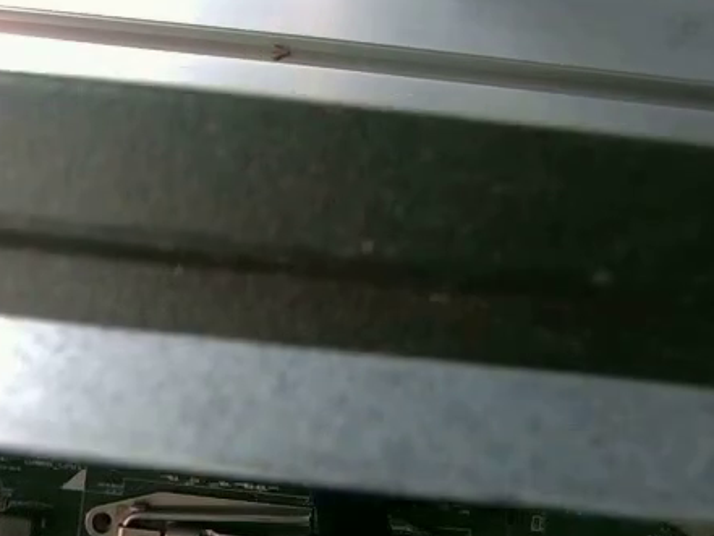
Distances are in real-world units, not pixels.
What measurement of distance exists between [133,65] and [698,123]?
0.191m

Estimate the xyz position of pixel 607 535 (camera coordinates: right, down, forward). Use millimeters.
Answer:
(69, 74, 184)

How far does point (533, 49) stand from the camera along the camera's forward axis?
0.715 feet

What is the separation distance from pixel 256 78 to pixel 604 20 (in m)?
0.119

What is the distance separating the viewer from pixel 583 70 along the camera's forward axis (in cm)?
21.8

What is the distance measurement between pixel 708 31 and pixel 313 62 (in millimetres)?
134

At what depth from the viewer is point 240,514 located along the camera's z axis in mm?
174

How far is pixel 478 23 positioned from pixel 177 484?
173 millimetres

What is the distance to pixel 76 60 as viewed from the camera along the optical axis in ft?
0.673

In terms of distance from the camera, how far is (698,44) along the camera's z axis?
223 mm

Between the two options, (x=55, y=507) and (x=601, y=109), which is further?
(x=601, y=109)

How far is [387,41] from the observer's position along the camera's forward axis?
214 millimetres

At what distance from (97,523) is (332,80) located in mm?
153

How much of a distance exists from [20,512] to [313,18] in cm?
17.4

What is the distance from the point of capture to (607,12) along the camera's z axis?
0.726 feet

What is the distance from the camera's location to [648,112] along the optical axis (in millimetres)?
222

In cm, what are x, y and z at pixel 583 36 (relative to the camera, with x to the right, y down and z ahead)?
(7.6, -7.8, 22.0)

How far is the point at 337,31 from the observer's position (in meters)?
0.213

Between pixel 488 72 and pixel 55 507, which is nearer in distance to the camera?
pixel 55 507

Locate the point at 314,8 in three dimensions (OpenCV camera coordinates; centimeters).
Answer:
(-1.4, -8.7, 21.3)
